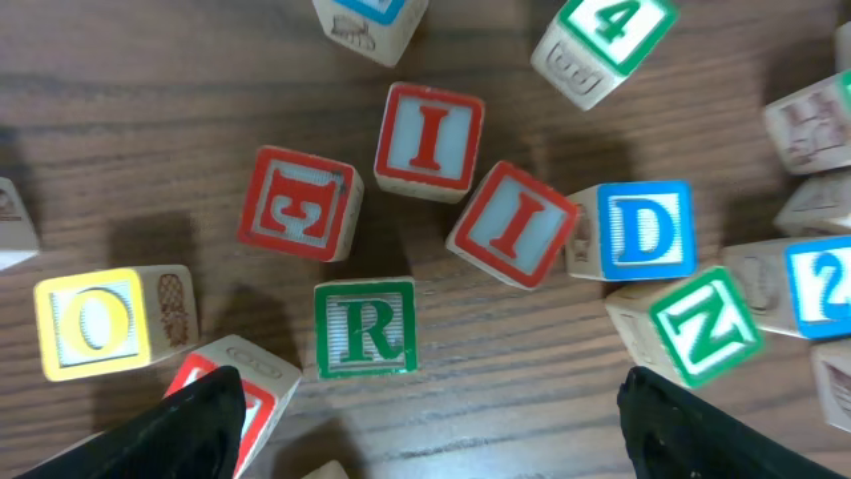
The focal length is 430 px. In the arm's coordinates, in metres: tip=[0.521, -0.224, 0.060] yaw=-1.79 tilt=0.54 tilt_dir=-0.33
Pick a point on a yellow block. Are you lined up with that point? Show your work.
Yellow block: pixel (104, 290)
Going straight down, the gripper lands at: (417, 362)
Gap right in the picture ≈ -0.092 m
Gap up in the picture ≈ 0.021 m
Picture right, in the arm's axes = (cos(yaw), sin(yaw)) = (cos(-1.79), sin(-1.79)) = (-0.217, -0.976)
Picture up, in the arm's axes = (-sin(yaw), cos(yaw)) = (0.976, -0.217)
Move = gap right × picture right + gap up × picture up = -0.092 × (-0.217, -0.976) + 0.021 × (0.976, -0.217) = (0.040, 0.085) m
Target = tip + move = (0.521, -0.224) + (0.040, 0.085) = (0.561, -0.139) m
Length of the move = √(0.040² + 0.085²) = 0.094 m
Lined up (within 0.02 m)? 0.094 ≥ 0.02, so no
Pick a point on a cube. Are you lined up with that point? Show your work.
Cube: pixel (512, 228)
Going straight down, the gripper lands at: (417, 362)
Gap right in the picture ≈ 0.028 m
Gap up in the picture ≈ 0.040 m
Picture right, in the arm's axes = (cos(yaw), sin(yaw)) = (cos(-1.79), sin(-1.79)) = (-0.217, -0.976)
Picture up, in the arm's axes = (-sin(yaw), cos(yaw)) = (0.976, -0.217)
Move = gap right × picture right + gap up × picture up = 0.028 × (-0.217, -0.976) + 0.040 × (0.976, -0.217) = (0.033, -0.036) m
Target = tip + move = (0.521, -0.224) + (0.033, -0.036) = (0.554, -0.260) m
Length of the move = √(0.033² + (-0.036)²) = 0.049 m
Lined up (within 0.02 m)? 0.049 ≥ 0.02, so no
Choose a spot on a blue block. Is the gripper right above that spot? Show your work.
Blue block: pixel (817, 258)
Going straight down, the gripper lands at: (417, 362)
Gap right in the picture ≈ 0.126 m
Gap up in the picture ≈ 0.032 m
Picture right, in the arm's axes = (cos(yaw), sin(yaw)) = (cos(-1.79), sin(-1.79)) = (-0.217, -0.976)
Picture up, in the arm's axes = (-sin(yaw), cos(yaw)) = (0.976, -0.217)
Move = gap right × picture right + gap up × picture up = 0.126 × (-0.217, -0.976) + 0.032 × (0.976, -0.217) = (0.004, -0.130) m
Target = tip + move = (0.521, -0.224) + (0.004, -0.130) = (0.525, -0.354) m
Length of the move = √(0.004² + (-0.130)²) = 0.130 m
Lined up (within 0.02 m)? 0.130 ≥ 0.02, so no
